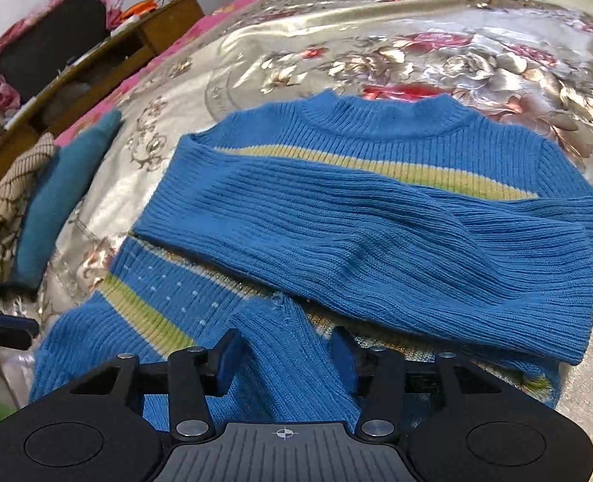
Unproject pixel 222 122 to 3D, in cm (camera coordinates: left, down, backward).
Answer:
(7.7, -12.5, -30.9)

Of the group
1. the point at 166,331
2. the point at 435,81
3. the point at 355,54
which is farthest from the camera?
the point at 355,54

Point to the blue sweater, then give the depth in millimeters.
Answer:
(370, 221), 170 millimeters

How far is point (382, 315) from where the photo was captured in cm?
13.8

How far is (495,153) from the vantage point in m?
0.18

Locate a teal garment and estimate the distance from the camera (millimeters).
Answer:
(61,196), 352 millimeters

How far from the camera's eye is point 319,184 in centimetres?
19.2

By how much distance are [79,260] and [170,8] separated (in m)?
1.44

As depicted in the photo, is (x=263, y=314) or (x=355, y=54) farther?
(x=355, y=54)

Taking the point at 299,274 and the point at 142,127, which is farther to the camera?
the point at 142,127

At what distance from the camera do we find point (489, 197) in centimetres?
16.5

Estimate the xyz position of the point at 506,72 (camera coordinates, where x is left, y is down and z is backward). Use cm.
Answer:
(-21.5, -17.6, -23.7)

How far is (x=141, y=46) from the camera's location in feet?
3.70

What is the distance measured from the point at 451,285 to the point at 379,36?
0.38 m

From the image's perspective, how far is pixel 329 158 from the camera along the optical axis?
225mm

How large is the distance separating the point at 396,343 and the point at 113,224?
287mm

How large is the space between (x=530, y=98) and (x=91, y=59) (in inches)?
58.79

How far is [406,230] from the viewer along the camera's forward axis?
0.16 meters

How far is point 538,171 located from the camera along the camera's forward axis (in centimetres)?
15.8
